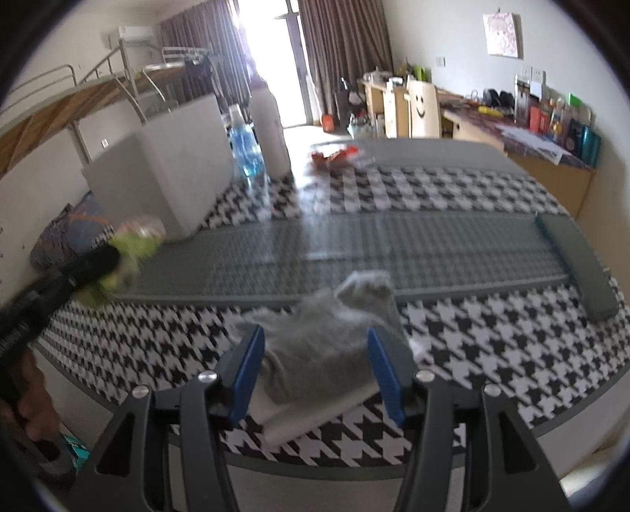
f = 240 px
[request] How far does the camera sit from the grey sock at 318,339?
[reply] approximately 5.3in
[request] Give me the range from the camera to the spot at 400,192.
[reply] approximately 11.0in
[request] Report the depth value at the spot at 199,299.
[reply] approximately 8.2in
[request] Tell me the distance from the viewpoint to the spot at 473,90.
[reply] approximately 40.0in
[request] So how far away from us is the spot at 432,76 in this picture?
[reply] approximately 59.3in
